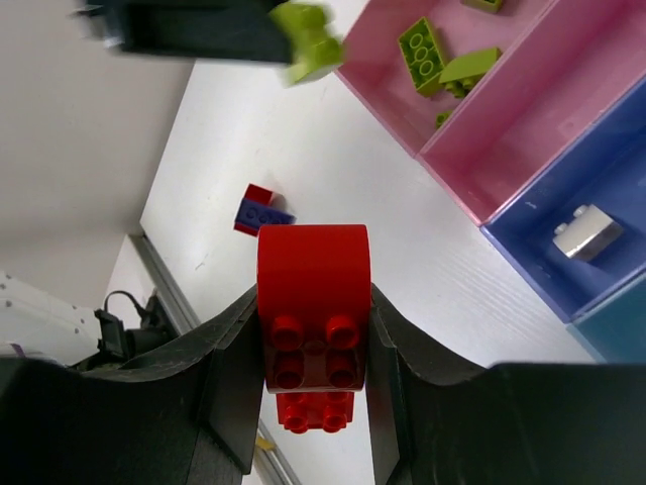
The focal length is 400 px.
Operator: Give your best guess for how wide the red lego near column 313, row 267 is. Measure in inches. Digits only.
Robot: 1.2
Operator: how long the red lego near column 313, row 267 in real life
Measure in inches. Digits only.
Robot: 2.0
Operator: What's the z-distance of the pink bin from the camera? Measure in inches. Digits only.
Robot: 11.1
